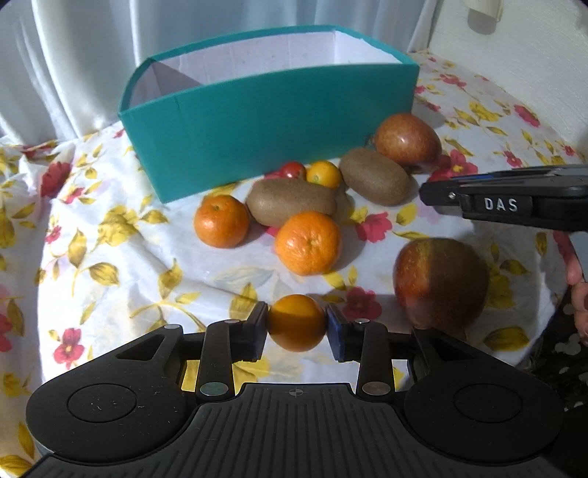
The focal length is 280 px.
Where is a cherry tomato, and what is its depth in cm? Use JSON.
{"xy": [290, 170], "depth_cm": 24.5}
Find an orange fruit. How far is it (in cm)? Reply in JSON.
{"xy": [307, 244], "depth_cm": 18.2}
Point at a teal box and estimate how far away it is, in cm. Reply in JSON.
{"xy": [211, 113], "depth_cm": 19.8}
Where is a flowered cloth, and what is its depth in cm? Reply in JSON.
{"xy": [101, 264], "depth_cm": 21.7}
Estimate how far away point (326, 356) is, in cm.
17.2
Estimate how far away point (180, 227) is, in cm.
23.7
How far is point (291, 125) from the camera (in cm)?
23.2
